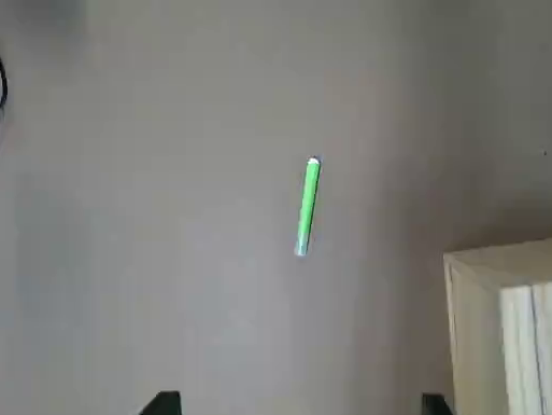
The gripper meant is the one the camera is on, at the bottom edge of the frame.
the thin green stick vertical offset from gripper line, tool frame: up 2.9 inches
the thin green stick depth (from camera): 22.6 inches
